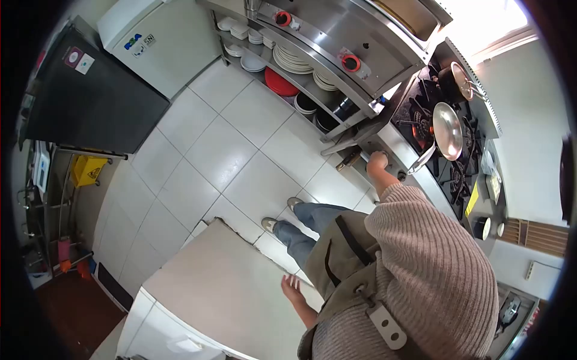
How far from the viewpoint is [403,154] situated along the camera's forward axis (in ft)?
1.688

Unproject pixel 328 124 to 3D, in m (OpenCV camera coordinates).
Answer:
(0.202, -0.308, 1.010)

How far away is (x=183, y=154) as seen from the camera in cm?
113.1

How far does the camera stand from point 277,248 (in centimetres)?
143.0

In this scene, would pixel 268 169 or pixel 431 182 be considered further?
pixel 268 169

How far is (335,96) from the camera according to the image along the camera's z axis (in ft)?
2.831

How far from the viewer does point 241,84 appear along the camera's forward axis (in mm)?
1140

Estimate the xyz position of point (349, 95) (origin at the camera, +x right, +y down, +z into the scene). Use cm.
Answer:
(19.8, -28.6, 56.9)

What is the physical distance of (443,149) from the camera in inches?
19.85

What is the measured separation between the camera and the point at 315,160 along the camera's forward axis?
50.61 inches

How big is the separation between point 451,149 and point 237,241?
1.311 metres

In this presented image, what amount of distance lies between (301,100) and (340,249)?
83.2 cm

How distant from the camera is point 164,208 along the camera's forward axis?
1139 millimetres

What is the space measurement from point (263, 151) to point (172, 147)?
0.681 meters

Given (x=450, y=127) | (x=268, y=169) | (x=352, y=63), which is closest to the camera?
(x=352, y=63)

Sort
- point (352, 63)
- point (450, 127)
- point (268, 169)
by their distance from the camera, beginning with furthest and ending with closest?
point (268, 169), point (450, 127), point (352, 63)

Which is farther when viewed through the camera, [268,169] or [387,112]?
[268,169]

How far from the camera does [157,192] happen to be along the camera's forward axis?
1.126m

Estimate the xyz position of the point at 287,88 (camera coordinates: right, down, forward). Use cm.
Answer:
(-2.8, -53.1, 99.2)

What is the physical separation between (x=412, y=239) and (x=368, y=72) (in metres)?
0.500

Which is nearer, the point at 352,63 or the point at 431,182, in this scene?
the point at 352,63

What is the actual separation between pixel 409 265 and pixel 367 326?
0.089 meters

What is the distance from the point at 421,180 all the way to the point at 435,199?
10.6cm
